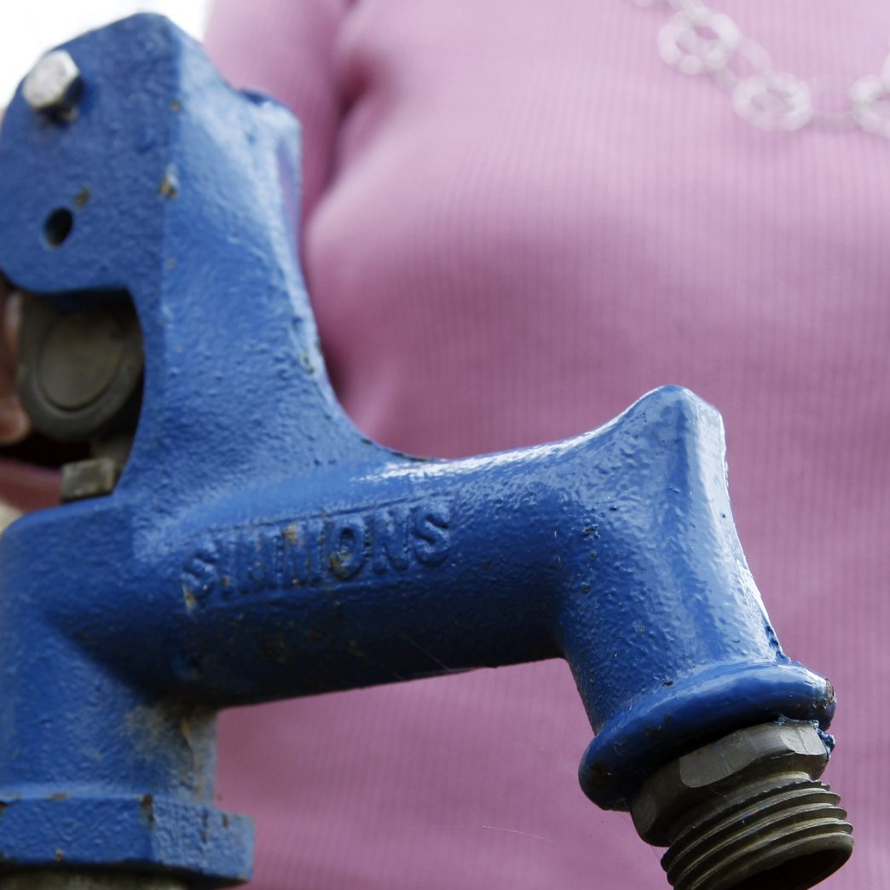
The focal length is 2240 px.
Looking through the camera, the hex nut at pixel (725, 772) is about thirty-one centimetres away.
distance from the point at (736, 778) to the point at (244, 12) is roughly thirty-two centimetres
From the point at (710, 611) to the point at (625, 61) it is twenty-five centimetres.
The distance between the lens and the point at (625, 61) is fifty-four centimetres.
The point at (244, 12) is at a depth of fifty-seven centimetres.
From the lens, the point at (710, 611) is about thirty-two centimetres away.
